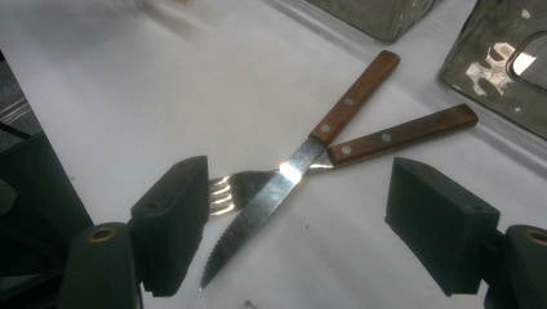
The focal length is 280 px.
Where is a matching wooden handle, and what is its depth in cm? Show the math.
Position in the image: (385, 63)
Edge pixels: (347, 90), (363, 103)
Span in pixels = sqrt((363 - 347)^2 + (103 - 90)^2) = 21 px
Actual span ≈ 1.5 cm
Depth = focal length * actual span / span in pixels = 280 * 1.5 / 21 = 20.0 cm
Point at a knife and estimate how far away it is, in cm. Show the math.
Position in the image: (261, 207)
Edge pixels: (287, 161), (302, 175)
Span in pixels = sqrt((302 - 287)^2 + (175 - 161)^2) = 21 px
Actual span ≈ 1.3 cm
Depth = focal length * actual span / span in pixels = 280 * 1.3 / 21 = 17.3 cm
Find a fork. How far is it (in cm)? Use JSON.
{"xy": [234, 188], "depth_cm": 17.8}
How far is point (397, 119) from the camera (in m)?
0.19
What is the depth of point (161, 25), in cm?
26.4
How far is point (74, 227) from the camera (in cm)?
23.7
